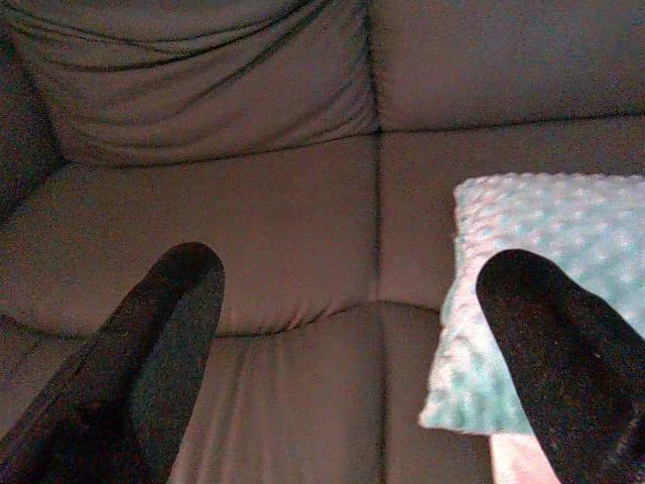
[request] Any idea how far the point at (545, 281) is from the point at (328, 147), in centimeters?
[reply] A straight line from the point at (545, 281) to the point at (328, 147) would be 53.1 cm long.
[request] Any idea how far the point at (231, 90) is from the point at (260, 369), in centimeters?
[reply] A straight line from the point at (231, 90) to the point at (260, 369) would be 36.9 cm long.
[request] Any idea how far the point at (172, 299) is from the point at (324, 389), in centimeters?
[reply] A straight line from the point at (172, 299) to the point at (324, 389) would be 33.5 cm long.
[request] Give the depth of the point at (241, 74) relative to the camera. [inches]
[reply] Along the camera's viewing axis, the point at (241, 74) is 21.5 in out.
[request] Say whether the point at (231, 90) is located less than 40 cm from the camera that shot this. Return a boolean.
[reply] false
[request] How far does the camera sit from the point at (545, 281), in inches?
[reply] In camera coordinates, the point at (545, 281) has a depth of 3.3 in.
